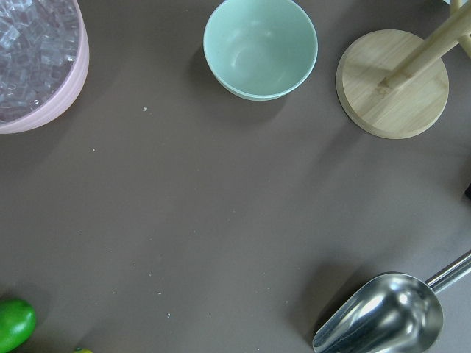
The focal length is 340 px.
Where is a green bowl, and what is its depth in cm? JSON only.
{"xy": [260, 42], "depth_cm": 44.5}
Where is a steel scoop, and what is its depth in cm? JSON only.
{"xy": [393, 315], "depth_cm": 39.3}
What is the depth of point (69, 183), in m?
0.418
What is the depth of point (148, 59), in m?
0.445
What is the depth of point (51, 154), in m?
0.422
